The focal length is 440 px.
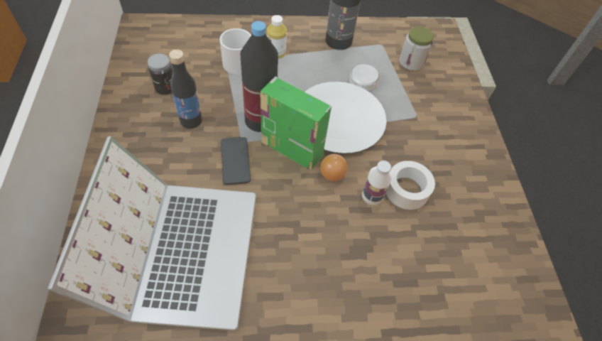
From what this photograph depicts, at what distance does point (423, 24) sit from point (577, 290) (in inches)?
54.40

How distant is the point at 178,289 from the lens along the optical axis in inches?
35.95

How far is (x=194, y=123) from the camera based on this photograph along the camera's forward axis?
1156 mm

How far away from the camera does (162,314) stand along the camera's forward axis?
0.884 m

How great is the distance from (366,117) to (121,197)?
672mm

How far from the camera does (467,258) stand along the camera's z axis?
1.008m

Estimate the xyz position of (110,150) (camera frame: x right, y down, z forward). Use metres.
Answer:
(-0.392, -0.040, 0.896)

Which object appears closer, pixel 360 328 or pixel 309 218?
pixel 360 328

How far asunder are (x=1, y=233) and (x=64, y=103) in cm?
35.7

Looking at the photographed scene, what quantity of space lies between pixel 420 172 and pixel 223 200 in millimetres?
487

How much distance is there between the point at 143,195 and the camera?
38.06 inches

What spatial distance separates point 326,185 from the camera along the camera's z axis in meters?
1.095

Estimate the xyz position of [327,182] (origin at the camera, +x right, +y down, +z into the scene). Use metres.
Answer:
(0.067, 0.030, 1.100)

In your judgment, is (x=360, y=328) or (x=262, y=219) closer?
(x=360, y=328)

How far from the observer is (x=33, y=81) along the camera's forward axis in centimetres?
88.7

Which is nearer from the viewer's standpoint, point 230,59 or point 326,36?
point 230,59

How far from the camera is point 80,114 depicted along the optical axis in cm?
107.9
